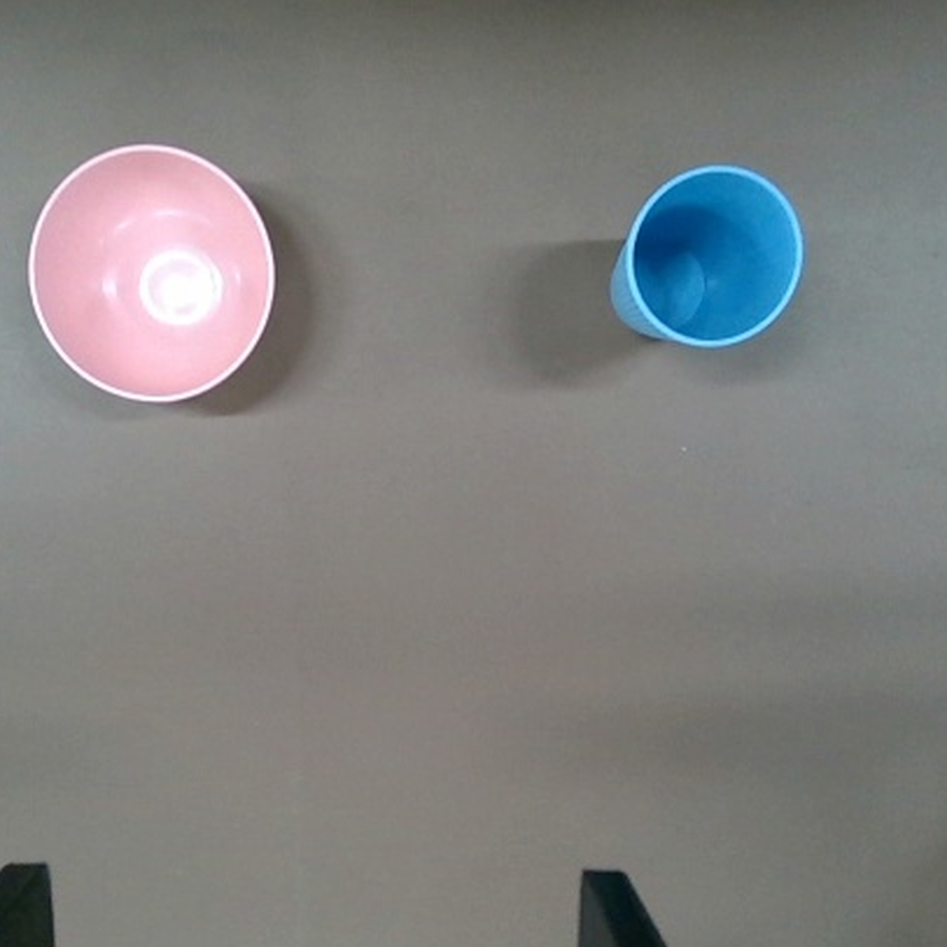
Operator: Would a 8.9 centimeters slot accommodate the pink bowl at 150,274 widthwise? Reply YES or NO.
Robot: NO
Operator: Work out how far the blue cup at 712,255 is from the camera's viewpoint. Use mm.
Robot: 504 millimeters.
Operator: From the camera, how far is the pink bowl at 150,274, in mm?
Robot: Roughly 531 millimeters from the viewpoint.
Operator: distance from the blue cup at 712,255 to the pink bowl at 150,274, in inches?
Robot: Close to 12.7 inches.
